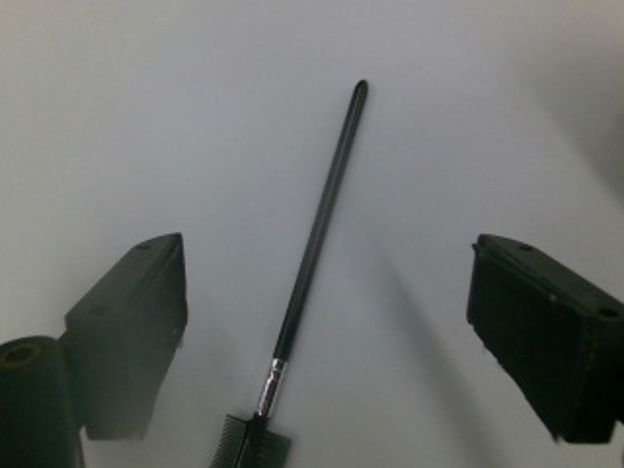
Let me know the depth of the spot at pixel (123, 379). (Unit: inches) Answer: Approximately 2.6 in.
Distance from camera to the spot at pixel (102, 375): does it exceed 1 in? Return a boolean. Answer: True
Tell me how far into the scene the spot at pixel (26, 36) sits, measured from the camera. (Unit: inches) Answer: Roughly 7.8 in from the viewpoint.
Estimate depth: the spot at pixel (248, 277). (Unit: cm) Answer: About 16.3 cm from the camera.
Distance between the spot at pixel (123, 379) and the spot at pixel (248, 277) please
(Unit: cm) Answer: I get 9.7 cm.
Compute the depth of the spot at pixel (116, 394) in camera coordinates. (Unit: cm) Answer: Estimated at 6.6 cm.
